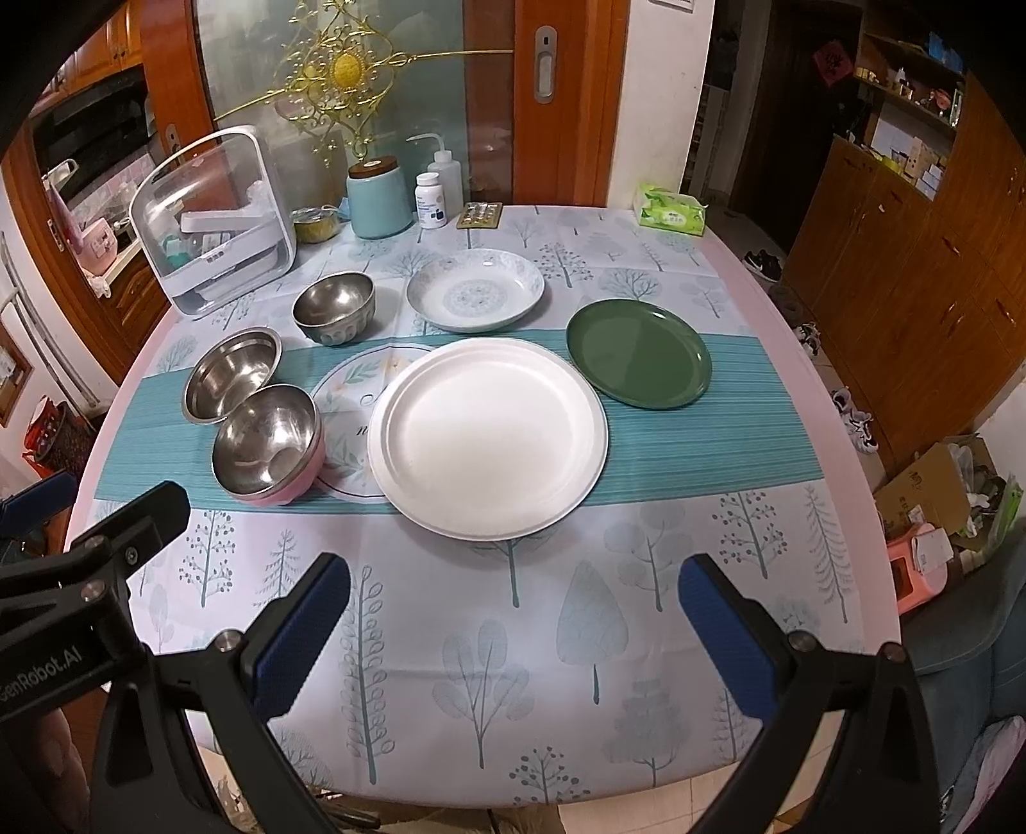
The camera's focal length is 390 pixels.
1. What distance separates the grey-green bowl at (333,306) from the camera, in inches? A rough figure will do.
18 in
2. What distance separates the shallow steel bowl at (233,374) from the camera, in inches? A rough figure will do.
16 in
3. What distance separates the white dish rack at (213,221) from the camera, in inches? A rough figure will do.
16 in
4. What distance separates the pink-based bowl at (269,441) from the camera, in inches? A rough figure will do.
13 in
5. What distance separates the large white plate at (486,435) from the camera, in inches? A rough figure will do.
15 in
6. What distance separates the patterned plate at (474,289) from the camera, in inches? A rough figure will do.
20 in
